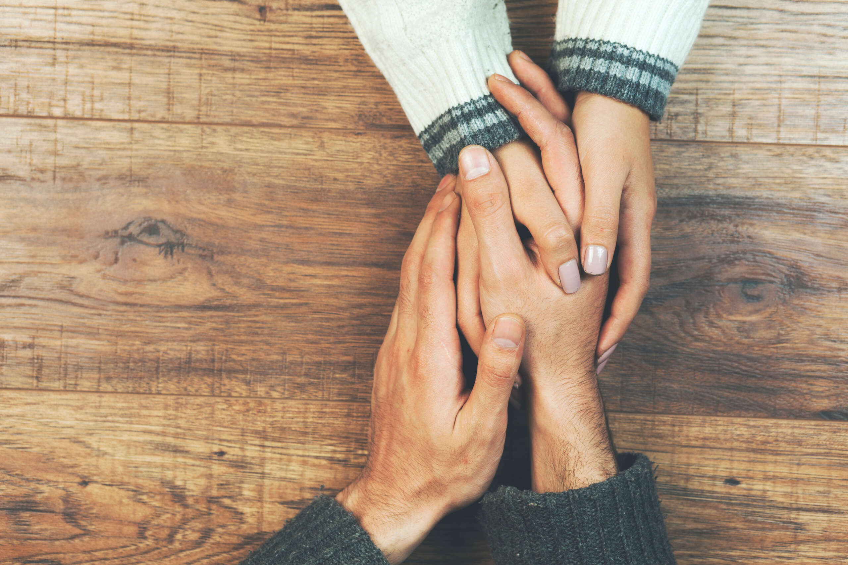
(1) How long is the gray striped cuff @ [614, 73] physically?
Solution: 7.6 cm end to end.
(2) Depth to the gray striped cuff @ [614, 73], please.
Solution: 38.7 cm from the camera.
